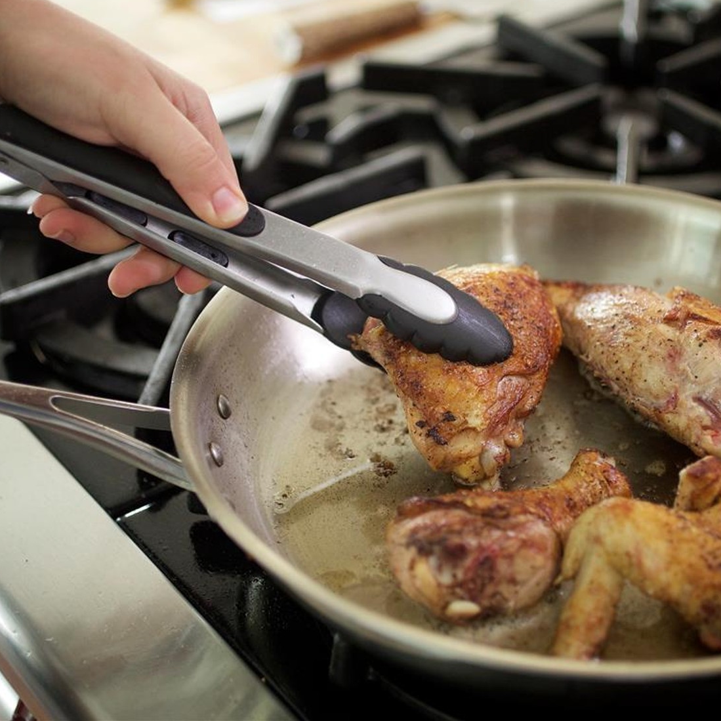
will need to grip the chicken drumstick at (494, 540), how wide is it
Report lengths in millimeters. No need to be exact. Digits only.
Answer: 49
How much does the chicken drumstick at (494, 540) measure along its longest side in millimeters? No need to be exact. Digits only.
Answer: 96
